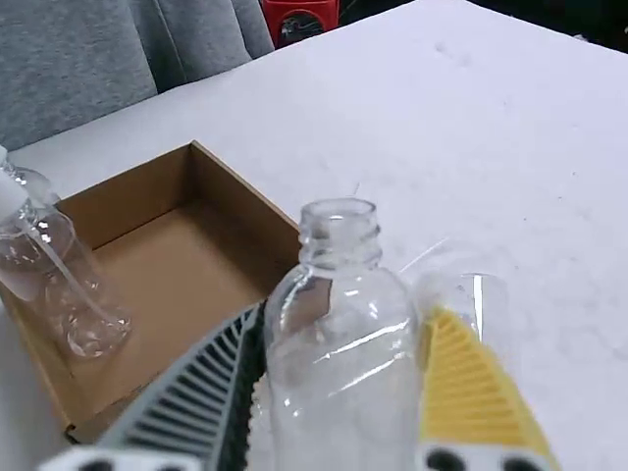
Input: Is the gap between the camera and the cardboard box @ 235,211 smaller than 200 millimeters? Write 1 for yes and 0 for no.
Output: 0
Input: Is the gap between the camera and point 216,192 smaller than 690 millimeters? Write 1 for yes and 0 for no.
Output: 1
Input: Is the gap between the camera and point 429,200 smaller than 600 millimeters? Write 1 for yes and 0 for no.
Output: 1
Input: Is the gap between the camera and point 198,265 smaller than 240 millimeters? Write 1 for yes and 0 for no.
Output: 0
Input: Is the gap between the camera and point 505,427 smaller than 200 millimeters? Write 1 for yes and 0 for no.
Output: 1
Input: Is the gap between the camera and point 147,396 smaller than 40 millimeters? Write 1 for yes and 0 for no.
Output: 0
